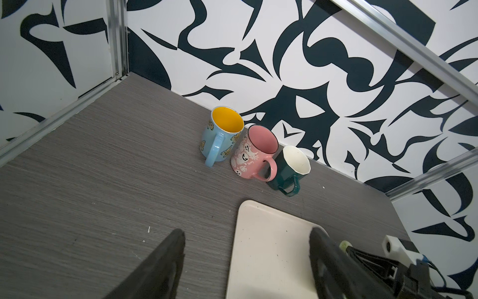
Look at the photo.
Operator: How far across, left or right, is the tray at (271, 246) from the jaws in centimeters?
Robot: 6.3 centimetres to the right.
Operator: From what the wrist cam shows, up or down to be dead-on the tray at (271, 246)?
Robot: Down.
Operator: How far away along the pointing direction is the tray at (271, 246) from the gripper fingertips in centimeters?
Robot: About 17.8 centimetres.
